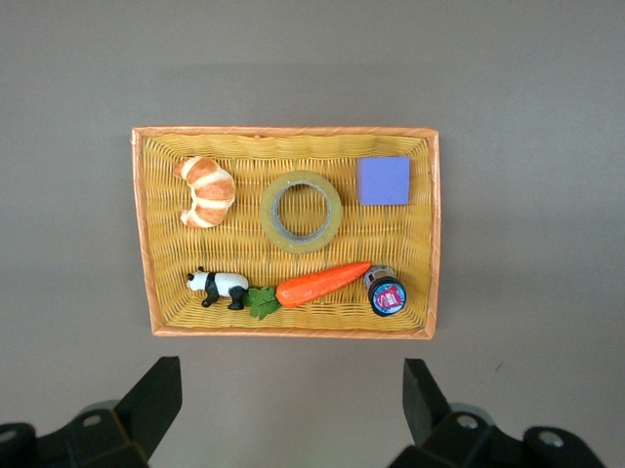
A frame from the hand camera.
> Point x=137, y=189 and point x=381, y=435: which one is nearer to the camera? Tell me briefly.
Between point x=137, y=189 and point x=381, y=435, the one closer to the camera is point x=137, y=189.
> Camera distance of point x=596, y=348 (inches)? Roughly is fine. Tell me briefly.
Point x=596, y=348 lies at roughly 23 inches from the camera.
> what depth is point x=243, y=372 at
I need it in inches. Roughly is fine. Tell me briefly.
In this image, the depth of point x=243, y=372 is roughly 24 inches.
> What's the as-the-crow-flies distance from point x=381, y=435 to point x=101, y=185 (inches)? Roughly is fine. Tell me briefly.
Point x=101, y=185 lies at a distance from point x=381, y=435 of about 23 inches.
